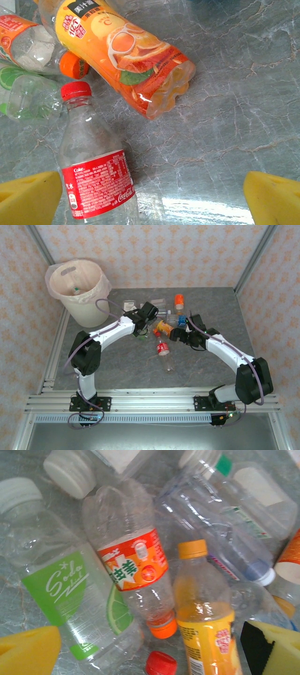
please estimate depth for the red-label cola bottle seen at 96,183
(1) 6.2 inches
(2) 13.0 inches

(1)

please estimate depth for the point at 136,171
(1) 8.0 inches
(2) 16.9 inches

(1)

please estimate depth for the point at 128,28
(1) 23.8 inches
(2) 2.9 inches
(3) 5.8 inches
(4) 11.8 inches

(3)

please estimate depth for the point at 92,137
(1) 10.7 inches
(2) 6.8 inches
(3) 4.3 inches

(2)

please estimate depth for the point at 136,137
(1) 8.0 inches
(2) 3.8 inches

(1)

